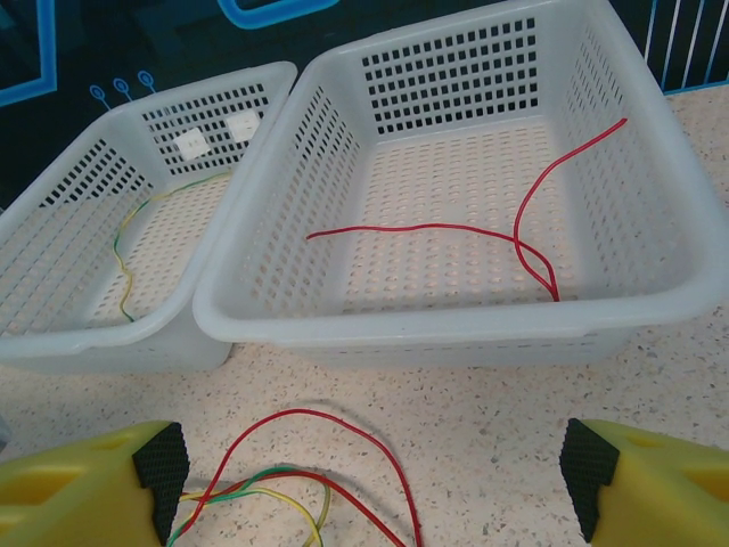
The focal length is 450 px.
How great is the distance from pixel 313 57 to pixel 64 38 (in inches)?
11.01

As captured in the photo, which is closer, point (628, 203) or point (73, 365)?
point (628, 203)

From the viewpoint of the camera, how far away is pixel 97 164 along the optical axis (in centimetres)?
49.7

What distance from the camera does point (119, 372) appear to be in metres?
0.370

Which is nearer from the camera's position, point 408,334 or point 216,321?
point 408,334

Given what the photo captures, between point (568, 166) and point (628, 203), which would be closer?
point (628, 203)

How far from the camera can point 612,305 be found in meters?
0.176

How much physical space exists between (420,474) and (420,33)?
38.0cm

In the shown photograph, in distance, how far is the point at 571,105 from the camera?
15.09 inches

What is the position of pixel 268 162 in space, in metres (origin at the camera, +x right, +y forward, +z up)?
(-0.074, 0.335, 0.087)

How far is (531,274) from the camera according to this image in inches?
12.21

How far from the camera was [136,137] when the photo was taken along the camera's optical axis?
0.534 m

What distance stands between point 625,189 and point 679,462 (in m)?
0.229

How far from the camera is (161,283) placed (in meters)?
0.442

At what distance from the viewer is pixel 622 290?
254mm

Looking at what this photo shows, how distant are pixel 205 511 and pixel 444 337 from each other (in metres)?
0.203

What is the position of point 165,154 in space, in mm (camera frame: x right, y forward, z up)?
(-248, 548, 153)
